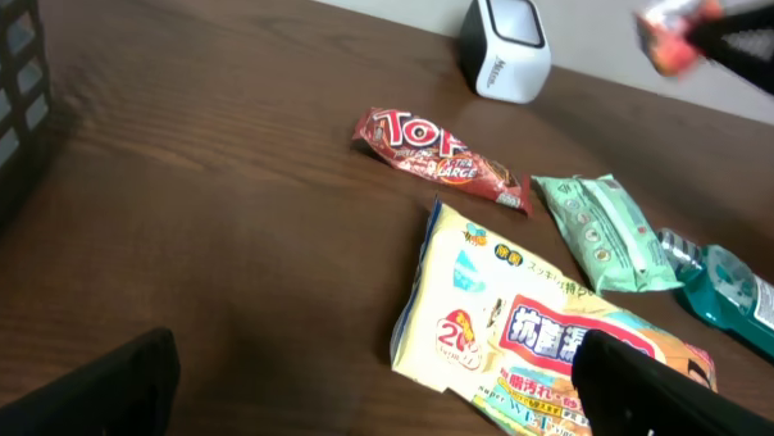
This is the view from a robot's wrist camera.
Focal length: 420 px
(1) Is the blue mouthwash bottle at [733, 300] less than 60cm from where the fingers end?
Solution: yes
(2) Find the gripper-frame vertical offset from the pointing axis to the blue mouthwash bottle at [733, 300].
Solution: down 13.0cm
